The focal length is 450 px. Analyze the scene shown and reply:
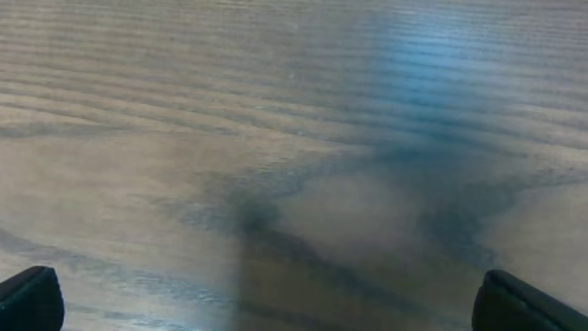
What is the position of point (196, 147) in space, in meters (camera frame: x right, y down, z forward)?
(-0.048, -0.009, 0.219)

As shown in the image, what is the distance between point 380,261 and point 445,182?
4.6 cm

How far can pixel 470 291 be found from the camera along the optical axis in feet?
0.633

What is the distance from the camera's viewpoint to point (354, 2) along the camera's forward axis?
0.792ft

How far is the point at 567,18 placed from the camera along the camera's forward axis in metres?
0.231

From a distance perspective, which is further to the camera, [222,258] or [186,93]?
[186,93]

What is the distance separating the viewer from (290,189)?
0.210 m

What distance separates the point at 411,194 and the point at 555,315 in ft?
0.427

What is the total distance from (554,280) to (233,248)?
133 millimetres

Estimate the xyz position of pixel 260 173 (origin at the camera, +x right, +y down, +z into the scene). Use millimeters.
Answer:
(-16, 4, 213)

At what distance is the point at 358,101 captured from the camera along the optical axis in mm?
222

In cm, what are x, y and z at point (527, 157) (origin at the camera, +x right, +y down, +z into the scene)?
(10.4, -0.4, 20.9)

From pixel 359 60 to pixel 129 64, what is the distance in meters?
0.123

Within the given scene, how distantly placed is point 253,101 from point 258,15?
53mm

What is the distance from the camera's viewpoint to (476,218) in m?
0.202

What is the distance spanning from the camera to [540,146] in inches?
8.29

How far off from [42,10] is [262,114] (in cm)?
15.4

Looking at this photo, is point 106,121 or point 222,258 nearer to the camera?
point 222,258

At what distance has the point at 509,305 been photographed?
0.088m

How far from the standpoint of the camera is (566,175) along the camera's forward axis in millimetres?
206

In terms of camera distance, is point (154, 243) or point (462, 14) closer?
point (154, 243)
